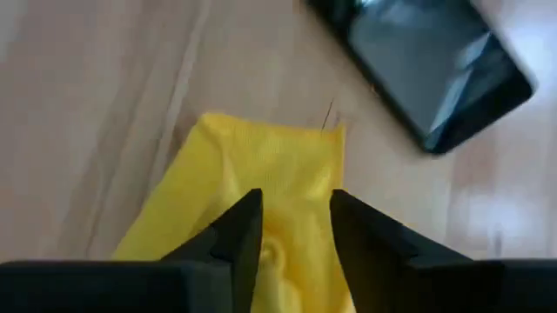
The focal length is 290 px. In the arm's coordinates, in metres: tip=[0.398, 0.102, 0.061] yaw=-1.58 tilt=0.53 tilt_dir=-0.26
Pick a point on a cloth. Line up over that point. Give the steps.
Cloth: pixel (240, 156)
Going straight down, the gripper lands at: (283, 203)
Error right in the image ≈ -0.024 m
Error up in the image ≈ 0.026 m
Image right, in the arm's axes = (cos(yaw), sin(yaw)) = (cos(-1.58), sin(-1.58)) = (-0.009, -1.000)
Image up, in the arm's axes = (-sin(yaw), cos(yaw)) = (1.000, -0.009)
Move = error right × image right + error up × image up = -0.024 × (-0.009, -1.000) + 0.026 × (1.000, -0.009) = (0.026, 0.024) m
New position = tip + move = (0.398, 0.102) + (0.026, 0.024) = (0.424, 0.126) m
Length of the move = √(0.026² + 0.024²) = 0.035 m
Lined up already (within 0.02 m)? 0.035 ≥ 0.02, so no
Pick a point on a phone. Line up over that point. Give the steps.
Phone: pixel (422, 44)
Going straight down, the gripper lands at: (283, 203)
Error right in the image ≈ 0.099 m
Error up in the image ≈ 0.109 m
Image right, in the arm's axes = (cos(yaw), sin(yaw)) = (cos(-1.58), sin(-1.58)) = (-0.009, -1.000)
Image up, in the arm's axes = (-sin(yaw), cos(yaw)) = (1.000, -0.009)
Move = error right × image right + error up × image up = 0.099 × (-0.009, -1.000) + 0.109 × (1.000, -0.009) = (0.108, -0.100) m
New position = tip + move = (0.398, 0.102) + (0.108, -0.100) = (0.506, 0.002) m
Length of the move = √(0.108² + (-0.100)²) = 0.147 m
Lined up already (within 0.02 m)? 0.147 ≥ 0.02, so no
